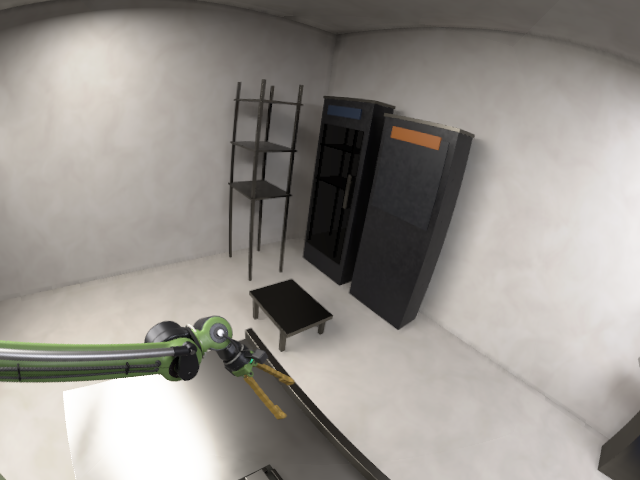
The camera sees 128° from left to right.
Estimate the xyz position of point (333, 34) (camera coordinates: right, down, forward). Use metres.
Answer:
(0.170, -2.593, 2.961)

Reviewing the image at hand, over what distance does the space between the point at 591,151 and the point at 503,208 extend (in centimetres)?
90.1

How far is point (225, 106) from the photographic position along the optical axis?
2638 mm

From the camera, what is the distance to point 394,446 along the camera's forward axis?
57.89 inches

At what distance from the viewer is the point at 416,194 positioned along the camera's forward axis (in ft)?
7.067

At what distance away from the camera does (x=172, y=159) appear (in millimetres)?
2532

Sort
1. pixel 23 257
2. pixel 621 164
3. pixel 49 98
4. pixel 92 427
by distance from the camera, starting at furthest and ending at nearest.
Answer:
pixel 23 257
pixel 49 98
pixel 621 164
pixel 92 427

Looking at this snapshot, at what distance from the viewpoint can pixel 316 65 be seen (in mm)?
3048

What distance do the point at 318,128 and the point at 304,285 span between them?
1986mm

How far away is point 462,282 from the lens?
95.27 inches

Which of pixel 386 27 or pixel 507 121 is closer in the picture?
pixel 507 121

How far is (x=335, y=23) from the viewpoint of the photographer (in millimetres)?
2547

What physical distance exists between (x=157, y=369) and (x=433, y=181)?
2.074 metres

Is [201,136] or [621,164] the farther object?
[201,136]

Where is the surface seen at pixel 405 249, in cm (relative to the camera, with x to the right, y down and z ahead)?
(72.6, 8.1, 235.6)

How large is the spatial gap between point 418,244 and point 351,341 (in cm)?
100.3

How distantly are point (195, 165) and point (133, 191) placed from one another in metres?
0.707

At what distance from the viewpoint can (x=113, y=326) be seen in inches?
77.00

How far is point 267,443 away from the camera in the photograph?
0.688m

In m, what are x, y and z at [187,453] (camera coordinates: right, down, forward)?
(-0.379, 0.611, 0.596)

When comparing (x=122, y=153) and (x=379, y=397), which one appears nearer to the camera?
(x=379, y=397)

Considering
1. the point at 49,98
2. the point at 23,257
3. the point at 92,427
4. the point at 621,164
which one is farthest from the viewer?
the point at 23,257

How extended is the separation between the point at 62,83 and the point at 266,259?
9.725ft
